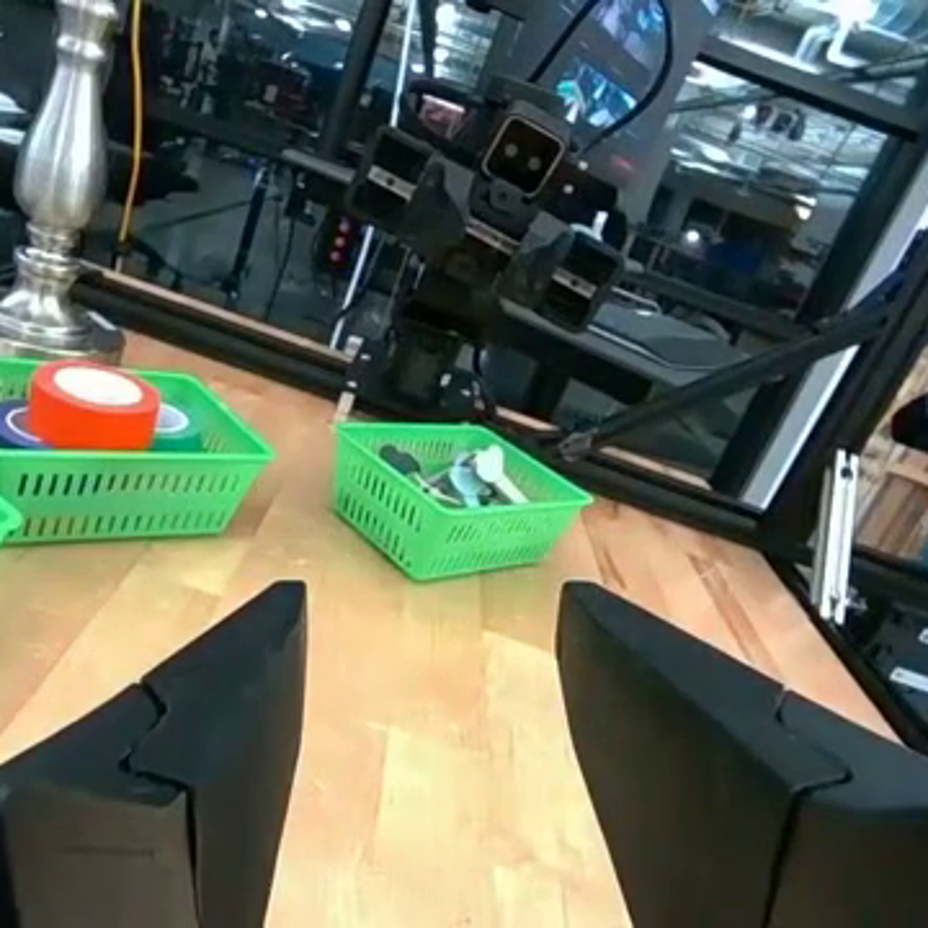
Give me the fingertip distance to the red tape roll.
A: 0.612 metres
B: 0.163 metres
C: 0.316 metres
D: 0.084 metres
C
